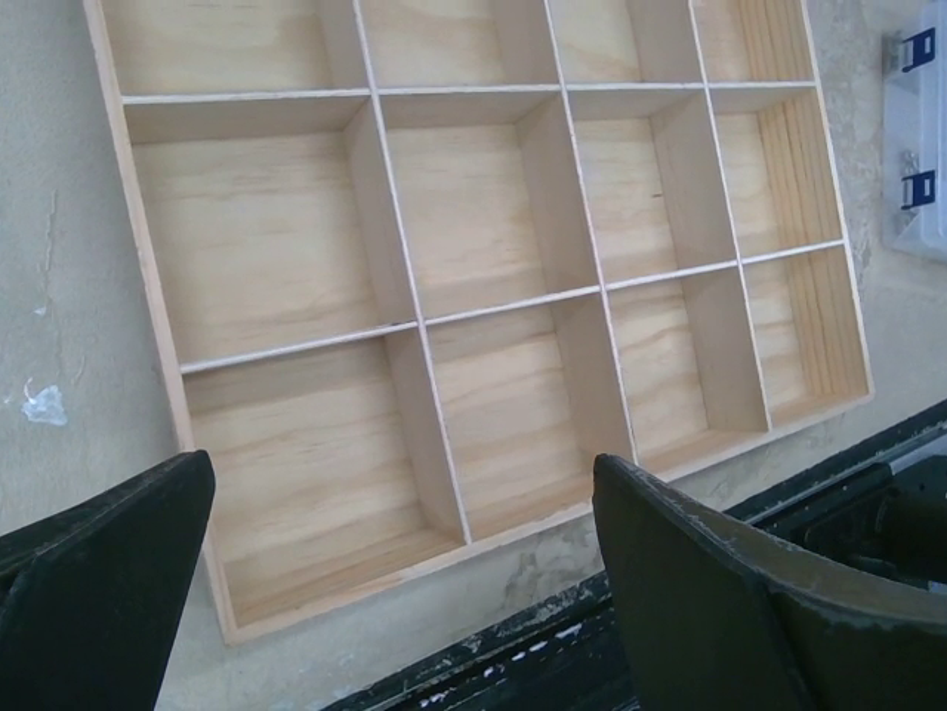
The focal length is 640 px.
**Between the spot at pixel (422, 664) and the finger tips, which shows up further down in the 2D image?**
the spot at pixel (422, 664)

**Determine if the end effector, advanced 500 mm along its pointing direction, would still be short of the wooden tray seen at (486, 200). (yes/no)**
no

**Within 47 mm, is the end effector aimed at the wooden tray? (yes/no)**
no

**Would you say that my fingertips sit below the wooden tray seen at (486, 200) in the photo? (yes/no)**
yes

